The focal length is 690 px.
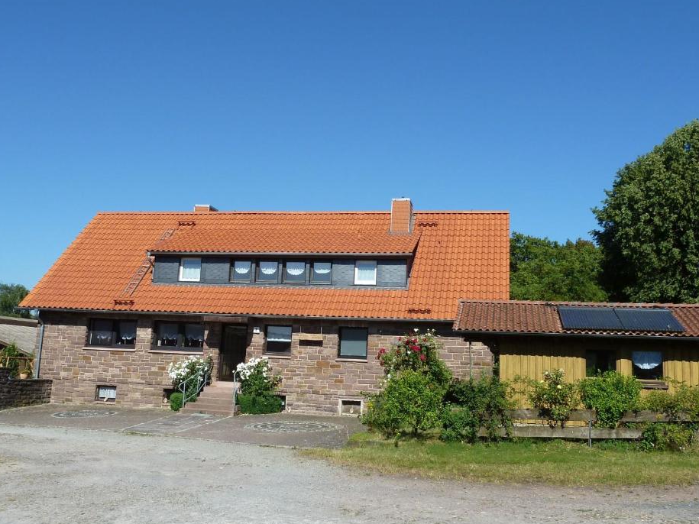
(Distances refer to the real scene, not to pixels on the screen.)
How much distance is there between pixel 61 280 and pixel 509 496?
2048cm

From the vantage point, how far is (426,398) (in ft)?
49.7

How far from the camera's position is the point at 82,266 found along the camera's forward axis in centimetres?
2656

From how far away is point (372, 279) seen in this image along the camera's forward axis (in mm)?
23984

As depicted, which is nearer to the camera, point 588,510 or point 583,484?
point 588,510

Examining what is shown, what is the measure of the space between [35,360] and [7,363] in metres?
1.13

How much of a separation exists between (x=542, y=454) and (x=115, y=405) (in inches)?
608

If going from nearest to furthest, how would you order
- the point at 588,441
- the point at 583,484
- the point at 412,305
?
the point at 583,484 → the point at 588,441 → the point at 412,305

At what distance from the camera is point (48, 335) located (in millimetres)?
24427

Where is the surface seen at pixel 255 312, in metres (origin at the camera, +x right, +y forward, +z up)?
(-3.13, 22.83, -1.67)

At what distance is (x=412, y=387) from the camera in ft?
50.7

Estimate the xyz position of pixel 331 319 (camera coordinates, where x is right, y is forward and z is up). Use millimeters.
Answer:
(-574, 22428, -1886)

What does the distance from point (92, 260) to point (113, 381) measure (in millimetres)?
5588

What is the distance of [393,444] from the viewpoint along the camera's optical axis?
48.9 ft

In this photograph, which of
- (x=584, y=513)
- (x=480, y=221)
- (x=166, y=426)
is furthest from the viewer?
(x=480, y=221)

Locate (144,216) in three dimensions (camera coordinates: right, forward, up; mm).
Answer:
(-8833, 29610, 1959)

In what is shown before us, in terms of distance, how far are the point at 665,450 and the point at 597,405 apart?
60.7 inches

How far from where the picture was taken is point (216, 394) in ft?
72.4

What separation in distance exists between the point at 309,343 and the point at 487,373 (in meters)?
5.85

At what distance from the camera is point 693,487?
1097 centimetres

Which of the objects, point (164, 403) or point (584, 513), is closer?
point (584, 513)

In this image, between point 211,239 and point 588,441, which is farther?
point 211,239

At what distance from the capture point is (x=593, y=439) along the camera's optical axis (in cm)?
1474
